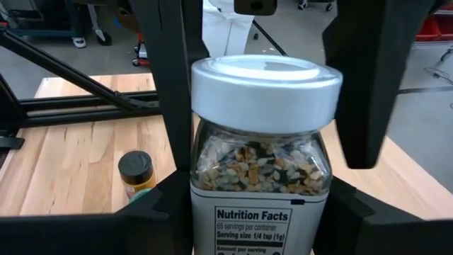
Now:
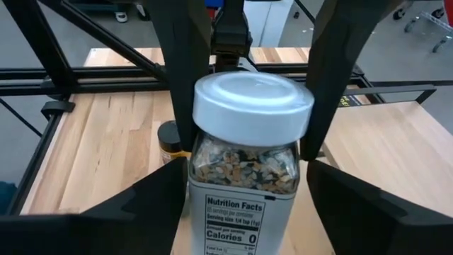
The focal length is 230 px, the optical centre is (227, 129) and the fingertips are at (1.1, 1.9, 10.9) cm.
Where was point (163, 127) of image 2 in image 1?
[125, 158]
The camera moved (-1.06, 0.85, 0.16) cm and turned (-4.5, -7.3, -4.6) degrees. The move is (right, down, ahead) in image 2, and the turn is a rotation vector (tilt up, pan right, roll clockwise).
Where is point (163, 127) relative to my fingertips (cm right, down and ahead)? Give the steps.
Match in image 1: (125, 158)
Lens distortion: small
With the camera's turn undone = (125, 158) rotated by (4.5, 7.3, 4.6) degrees = (158, 132)
Shift in x = 158 - 163 = -5 px, too small to triangulate
Depth by eye ~ 33.5 cm
Right of the camera = (x - centre x) * depth / focal length = (163 - 227) * 33.5 / 230 = -9.3 cm
Down from the camera = (y - centre y) * depth / focal length = (127 - 129) * 33.5 / 230 = -0.3 cm
From the fingertips = (right, down, depth) - fingertips = (-9.3, -0.3, 33.5) - (1.1, 1.9, 10.9) = (-10.4, -2.2, 22.6) cm
Between the fingers? no
